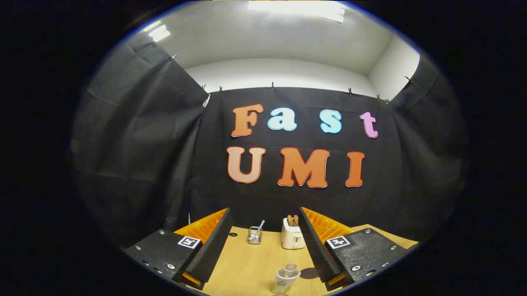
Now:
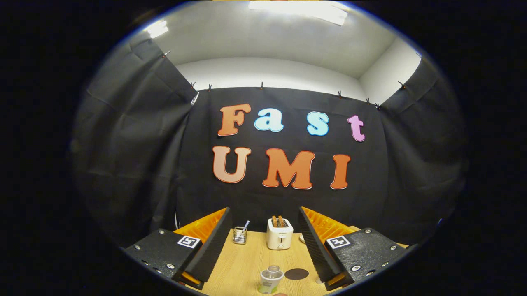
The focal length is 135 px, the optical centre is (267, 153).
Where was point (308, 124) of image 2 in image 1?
[322, 122]
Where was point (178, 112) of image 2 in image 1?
[190, 115]
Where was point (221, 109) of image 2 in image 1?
[234, 110]
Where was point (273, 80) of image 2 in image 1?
[284, 80]
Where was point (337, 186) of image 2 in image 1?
[352, 184]
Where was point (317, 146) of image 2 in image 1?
[331, 144]
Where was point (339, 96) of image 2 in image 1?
[350, 93]
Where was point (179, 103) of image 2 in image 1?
[191, 106]
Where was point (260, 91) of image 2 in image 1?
[271, 91]
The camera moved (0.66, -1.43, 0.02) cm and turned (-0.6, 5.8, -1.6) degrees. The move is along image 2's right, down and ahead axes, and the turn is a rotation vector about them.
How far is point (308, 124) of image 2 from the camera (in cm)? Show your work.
Same point in image 1: (322, 122)
Lens distortion: too large to triangulate
Depth ≈ 98.5 cm
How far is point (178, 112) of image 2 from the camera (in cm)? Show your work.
Same point in image 1: (190, 115)
Lens distortion: too large to triangulate
Depth ≈ 94.8 cm
